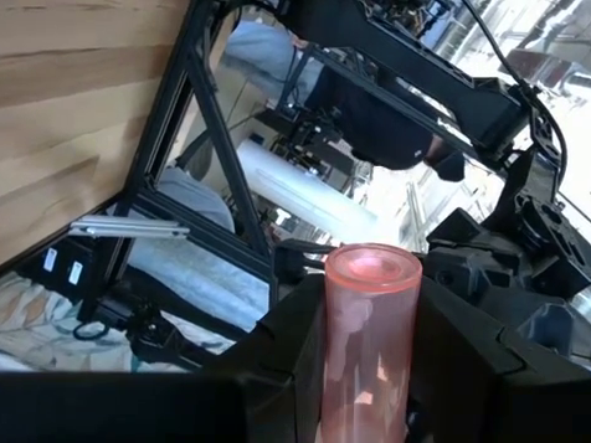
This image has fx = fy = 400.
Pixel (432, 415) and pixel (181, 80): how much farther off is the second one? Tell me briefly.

by 0.45 metres

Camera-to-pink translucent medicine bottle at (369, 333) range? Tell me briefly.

Approximately 0.09 metres.

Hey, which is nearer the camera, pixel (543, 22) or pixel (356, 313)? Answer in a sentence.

Pixel (356, 313) is closest.

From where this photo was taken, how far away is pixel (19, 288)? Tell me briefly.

Somewhere near 2.56 metres.

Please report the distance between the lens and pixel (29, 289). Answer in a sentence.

Pixel (29, 289) sits about 2.63 metres away.

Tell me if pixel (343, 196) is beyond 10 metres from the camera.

No.

